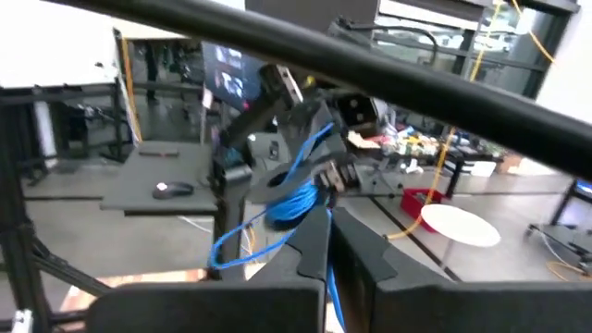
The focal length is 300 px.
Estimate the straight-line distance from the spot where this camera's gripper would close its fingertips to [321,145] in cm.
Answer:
24.2

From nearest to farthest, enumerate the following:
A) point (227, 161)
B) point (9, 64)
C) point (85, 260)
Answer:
point (227, 161) → point (85, 260) → point (9, 64)

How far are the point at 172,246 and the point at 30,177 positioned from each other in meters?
1.580

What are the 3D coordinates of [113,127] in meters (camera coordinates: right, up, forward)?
(-2.033, 0.433, 3.192)

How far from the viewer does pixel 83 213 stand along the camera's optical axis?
229.9 centimetres

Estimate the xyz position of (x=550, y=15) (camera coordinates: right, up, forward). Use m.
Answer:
(3.402, 2.077, 4.039)

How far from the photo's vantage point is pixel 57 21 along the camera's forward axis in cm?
229.8

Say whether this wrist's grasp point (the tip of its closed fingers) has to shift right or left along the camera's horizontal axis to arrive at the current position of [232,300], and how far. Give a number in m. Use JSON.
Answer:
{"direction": "left", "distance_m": 0.018}

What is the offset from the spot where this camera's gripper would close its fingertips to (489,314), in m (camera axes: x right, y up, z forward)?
(0.012, 0.001, -0.074)

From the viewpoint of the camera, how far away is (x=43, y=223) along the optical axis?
6.944 ft

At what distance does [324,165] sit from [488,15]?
14.579 ft

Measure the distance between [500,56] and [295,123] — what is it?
4.986 metres

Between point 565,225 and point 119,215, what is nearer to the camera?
point 119,215

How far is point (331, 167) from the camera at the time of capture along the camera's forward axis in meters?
0.370

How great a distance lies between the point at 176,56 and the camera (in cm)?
326.1

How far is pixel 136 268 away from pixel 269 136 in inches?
48.74

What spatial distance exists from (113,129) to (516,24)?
16.999ft

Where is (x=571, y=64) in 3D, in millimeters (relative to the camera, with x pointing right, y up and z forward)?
(3650, 1396, 4004)

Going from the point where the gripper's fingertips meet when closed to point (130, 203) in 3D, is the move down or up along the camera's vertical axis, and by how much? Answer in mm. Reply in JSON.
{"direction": "down", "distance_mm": 92}

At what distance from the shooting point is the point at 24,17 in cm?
212.1

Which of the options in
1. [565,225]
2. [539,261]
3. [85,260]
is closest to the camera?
[85,260]

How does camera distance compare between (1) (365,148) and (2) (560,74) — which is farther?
(2) (560,74)

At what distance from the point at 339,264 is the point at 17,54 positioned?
301.5 centimetres

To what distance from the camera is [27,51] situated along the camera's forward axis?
2.171 meters

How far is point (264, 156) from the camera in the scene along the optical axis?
1.214 metres

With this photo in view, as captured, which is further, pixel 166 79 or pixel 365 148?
pixel 166 79

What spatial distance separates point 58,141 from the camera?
2759mm
